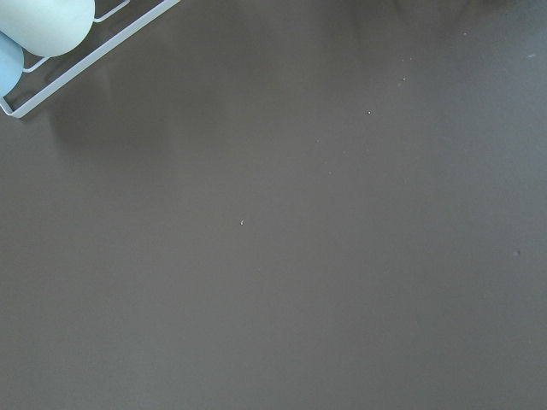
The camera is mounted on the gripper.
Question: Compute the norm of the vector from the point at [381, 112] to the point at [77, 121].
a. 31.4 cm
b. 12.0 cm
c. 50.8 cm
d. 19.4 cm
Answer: a

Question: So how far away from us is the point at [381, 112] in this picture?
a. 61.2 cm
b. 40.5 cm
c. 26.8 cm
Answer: b

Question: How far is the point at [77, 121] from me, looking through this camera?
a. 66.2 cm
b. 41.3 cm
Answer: b

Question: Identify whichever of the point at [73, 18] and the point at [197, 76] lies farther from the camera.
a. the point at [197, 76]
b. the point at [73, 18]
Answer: a

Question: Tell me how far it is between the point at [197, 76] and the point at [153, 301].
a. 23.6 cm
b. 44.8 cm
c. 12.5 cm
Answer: a

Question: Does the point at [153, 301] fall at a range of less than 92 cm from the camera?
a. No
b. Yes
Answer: b

